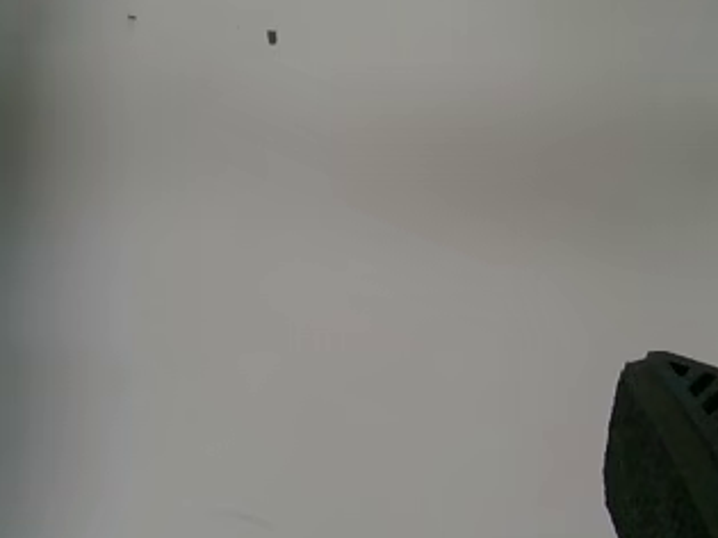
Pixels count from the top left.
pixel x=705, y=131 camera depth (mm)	393
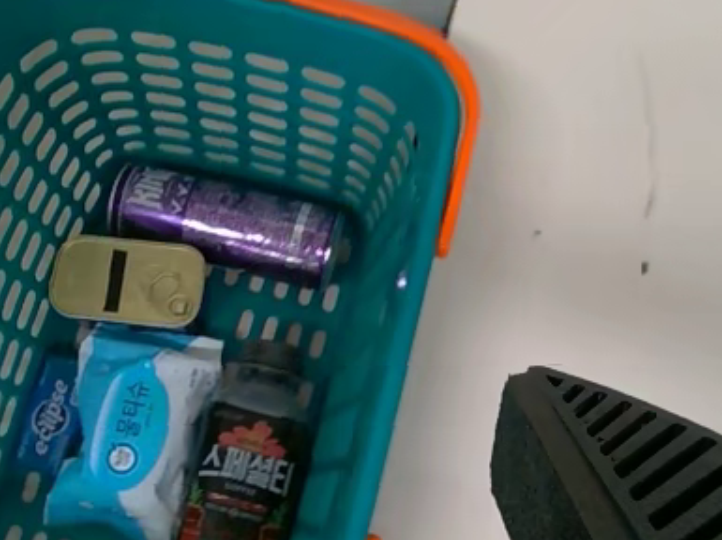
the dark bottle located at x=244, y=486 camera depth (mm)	416
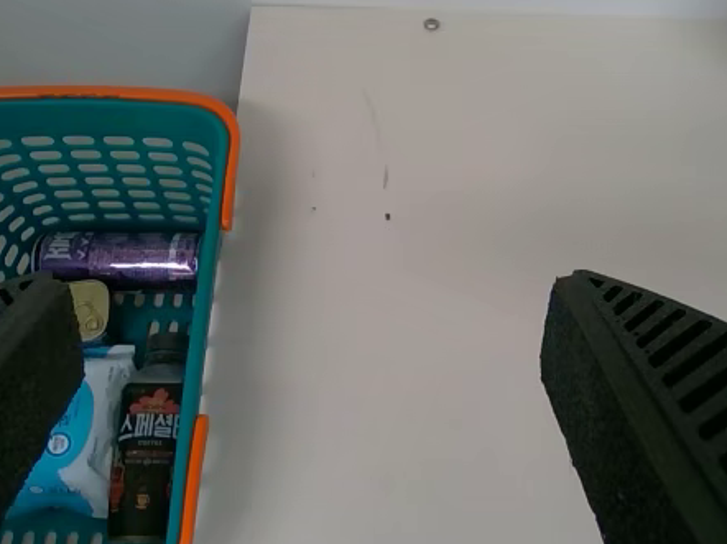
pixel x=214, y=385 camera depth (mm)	448
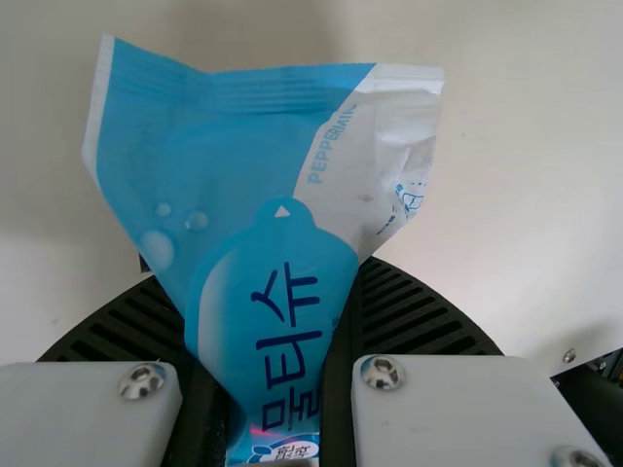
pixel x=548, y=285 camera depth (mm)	261
